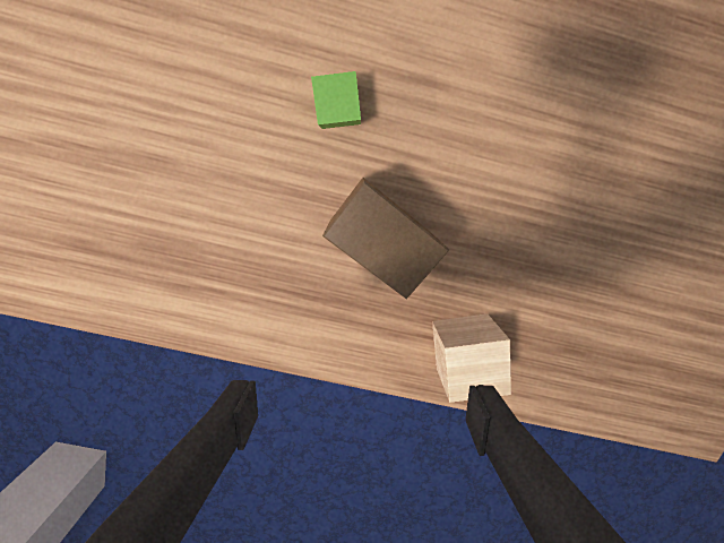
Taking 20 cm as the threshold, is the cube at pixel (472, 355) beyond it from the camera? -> yes
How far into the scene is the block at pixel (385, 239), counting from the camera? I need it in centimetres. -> 21.7 cm.
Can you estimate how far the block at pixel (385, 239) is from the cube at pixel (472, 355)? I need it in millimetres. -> Somewhere around 117 mm.
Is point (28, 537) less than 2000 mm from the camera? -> yes
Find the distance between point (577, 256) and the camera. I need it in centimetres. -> Around 29.1 cm.
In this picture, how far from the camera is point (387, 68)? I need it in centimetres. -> Roughly 24.9 cm from the viewpoint.
